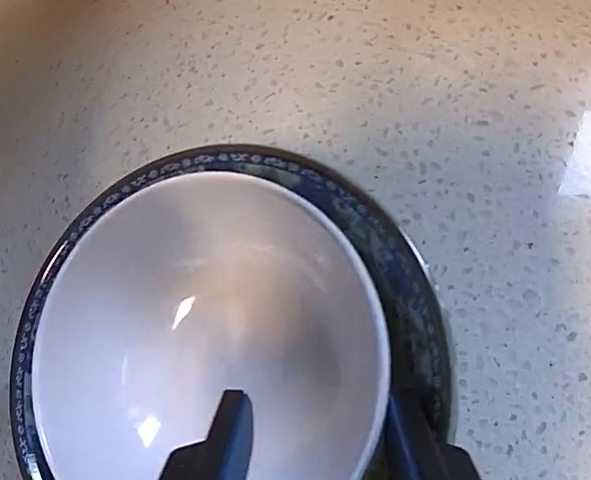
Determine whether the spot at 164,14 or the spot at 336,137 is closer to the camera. the spot at 336,137
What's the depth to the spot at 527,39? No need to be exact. 20 cm
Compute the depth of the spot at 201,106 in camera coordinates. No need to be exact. 24 cm
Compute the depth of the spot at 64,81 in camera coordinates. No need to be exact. 29 cm
